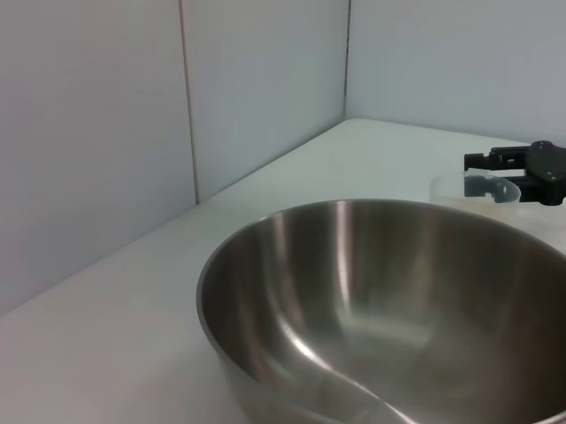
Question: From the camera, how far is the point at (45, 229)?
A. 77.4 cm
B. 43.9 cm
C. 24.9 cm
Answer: B. 43.9 cm

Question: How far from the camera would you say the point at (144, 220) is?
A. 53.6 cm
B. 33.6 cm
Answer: A. 53.6 cm

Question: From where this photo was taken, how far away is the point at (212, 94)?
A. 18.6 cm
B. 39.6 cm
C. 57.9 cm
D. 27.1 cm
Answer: C. 57.9 cm

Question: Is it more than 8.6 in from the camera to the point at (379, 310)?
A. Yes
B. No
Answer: A. Yes

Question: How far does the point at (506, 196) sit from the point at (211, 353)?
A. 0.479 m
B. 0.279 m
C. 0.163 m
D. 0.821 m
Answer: B. 0.279 m

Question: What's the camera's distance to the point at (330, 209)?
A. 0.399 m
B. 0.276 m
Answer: A. 0.399 m

